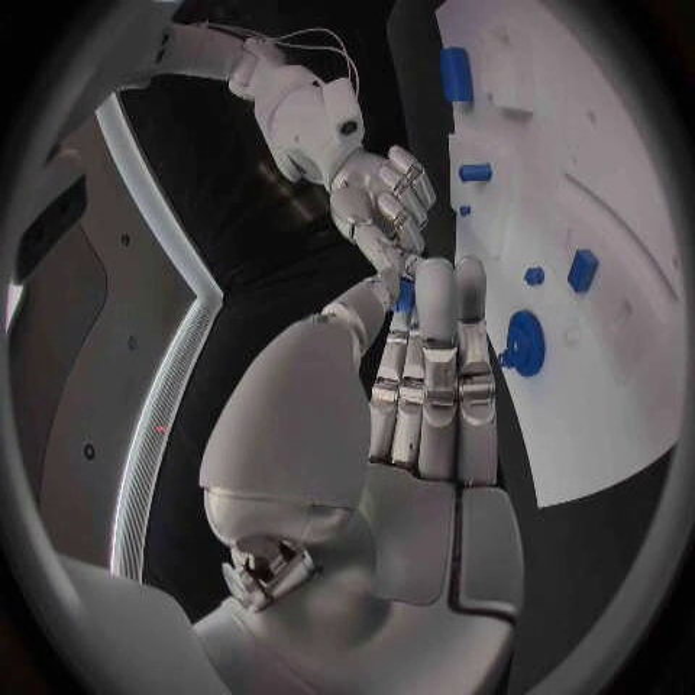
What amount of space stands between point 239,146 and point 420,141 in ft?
3.712

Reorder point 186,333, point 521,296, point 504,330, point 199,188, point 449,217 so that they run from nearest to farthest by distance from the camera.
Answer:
point 521,296, point 504,330, point 449,217, point 199,188, point 186,333

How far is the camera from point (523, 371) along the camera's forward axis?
0.165m

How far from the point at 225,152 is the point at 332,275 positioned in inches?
38.88

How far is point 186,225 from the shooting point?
3.846 feet

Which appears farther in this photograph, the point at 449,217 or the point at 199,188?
the point at 199,188

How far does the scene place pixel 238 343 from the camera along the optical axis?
1.269 metres

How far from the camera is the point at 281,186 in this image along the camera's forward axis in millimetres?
1057

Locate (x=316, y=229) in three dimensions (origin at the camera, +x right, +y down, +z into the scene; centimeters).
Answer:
(-24.1, -68.3, 129.5)

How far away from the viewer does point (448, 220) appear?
1.177ft

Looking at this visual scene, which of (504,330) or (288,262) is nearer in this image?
(504,330)

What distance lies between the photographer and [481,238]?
0.709ft

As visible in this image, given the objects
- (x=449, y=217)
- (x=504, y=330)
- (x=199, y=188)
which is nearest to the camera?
(x=504, y=330)

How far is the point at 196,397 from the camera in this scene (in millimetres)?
1191

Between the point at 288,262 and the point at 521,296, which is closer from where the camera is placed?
the point at 521,296

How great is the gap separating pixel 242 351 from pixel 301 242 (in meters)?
0.765

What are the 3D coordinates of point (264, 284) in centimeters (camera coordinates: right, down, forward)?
(-71.2, -42.4, 150.4)

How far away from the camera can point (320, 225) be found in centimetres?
127.1

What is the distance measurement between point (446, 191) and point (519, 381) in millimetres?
314

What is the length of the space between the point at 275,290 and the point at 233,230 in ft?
1.735

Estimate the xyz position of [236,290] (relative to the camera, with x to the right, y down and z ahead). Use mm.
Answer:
(-1082, -444, 1658)

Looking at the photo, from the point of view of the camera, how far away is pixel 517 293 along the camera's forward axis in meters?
0.170

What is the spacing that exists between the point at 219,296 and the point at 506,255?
211.4 centimetres
